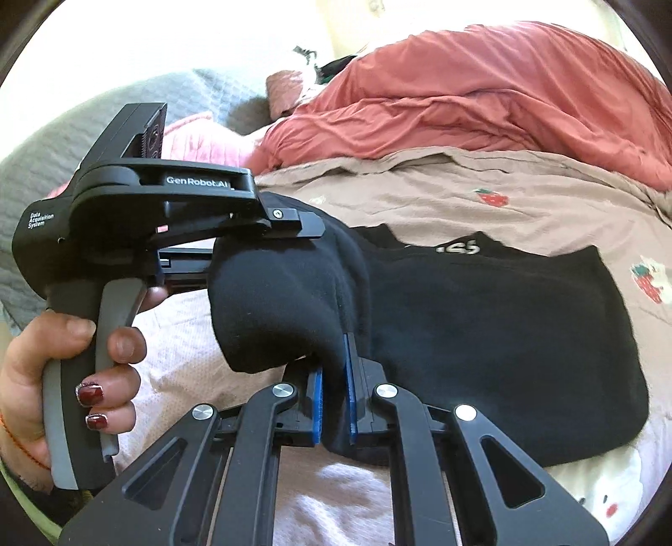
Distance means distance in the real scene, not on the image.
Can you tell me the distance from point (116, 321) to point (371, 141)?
1.821 ft

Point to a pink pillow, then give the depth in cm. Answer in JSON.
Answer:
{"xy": [202, 139], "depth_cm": 64.8}

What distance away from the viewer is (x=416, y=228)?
324 millimetres

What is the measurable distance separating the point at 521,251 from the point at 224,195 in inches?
11.85

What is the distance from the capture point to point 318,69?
1.420 m

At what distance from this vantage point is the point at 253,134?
82.5 cm

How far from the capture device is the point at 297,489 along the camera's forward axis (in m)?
0.131

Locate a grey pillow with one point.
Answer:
[63, 126]

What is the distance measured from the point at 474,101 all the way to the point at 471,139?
0.091 metres

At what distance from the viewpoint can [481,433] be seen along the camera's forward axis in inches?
2.08

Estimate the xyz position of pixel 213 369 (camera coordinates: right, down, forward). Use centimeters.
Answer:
(-12.4, 9.7, 23.4)

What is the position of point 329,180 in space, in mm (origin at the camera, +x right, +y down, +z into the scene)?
(-8, -203, 517)

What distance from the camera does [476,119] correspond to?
1.387ft

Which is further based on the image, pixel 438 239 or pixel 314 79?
pixel 314 79

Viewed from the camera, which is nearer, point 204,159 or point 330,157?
point 330,157

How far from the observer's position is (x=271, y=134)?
70.3 centimetres

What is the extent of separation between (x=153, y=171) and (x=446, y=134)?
1.913 feet

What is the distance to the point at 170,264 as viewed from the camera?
0.136 meters

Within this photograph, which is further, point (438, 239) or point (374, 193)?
point (374, 193)
